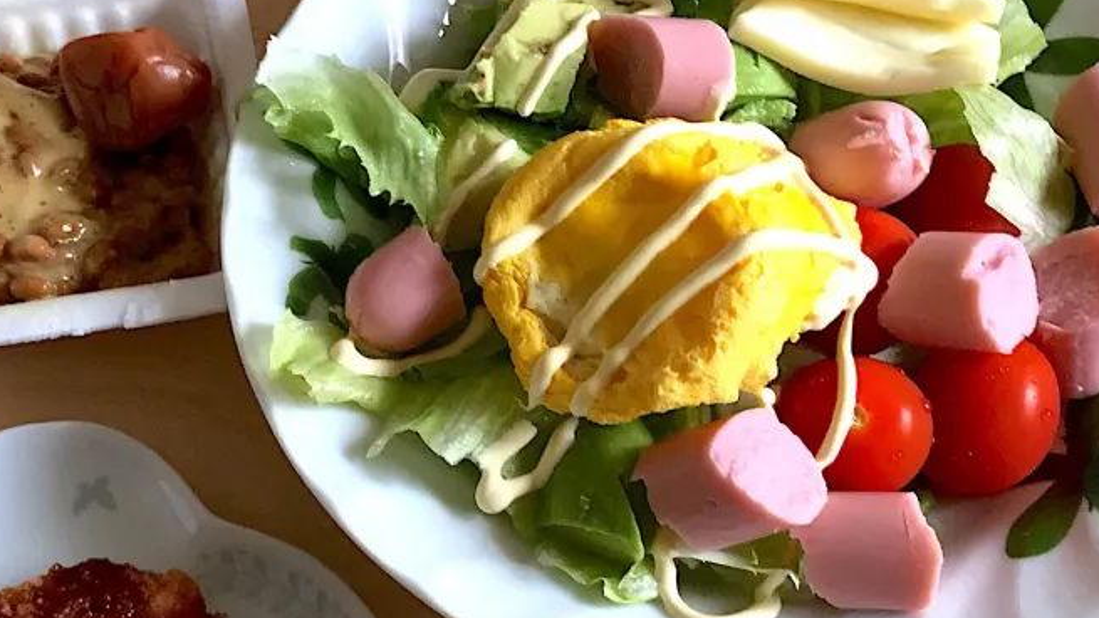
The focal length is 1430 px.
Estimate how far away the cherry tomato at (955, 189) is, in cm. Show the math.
Endpoints: (891, 208), (1019, 231)
Real size ≈ 3.0 cm
Size in the image = √((1019 - 891)² + (231 - 208)²) = 130 px
Distance = focal length × real size / size in the image = 1430 × 3.0 / 130 = 33.0 cm
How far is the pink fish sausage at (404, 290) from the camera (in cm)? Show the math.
Endpoints: (349, 334), (451, 264)
Real size ≈ 2.6 cm
Size in the image = √((451 - 349)² + (334 - 264)²) = 124 px
Distance = focal length × real size / size in the image = 1430 × 2.6 / 124 = 30.0 cm
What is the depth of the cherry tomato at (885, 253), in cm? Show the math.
Endpoints: (888, 212), (829, 355)
Real size ≈ 3.4 cm
Size in the image = √((888 - 829)² + (355 - 212)²) = 155 px
Distance = focal length × real size / size in the image = 1430 × 3.4 / 155 = 31.4 cm
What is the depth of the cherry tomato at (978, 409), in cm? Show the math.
Endpoints: (983, 352), (983, 497)
Real size ≈ 3.0 cm
Size in the image = 497 - 352 = 145 px
Distance = focal length × real size / size in the image = 1430 × 3.0 / 145 = 29.6 cm
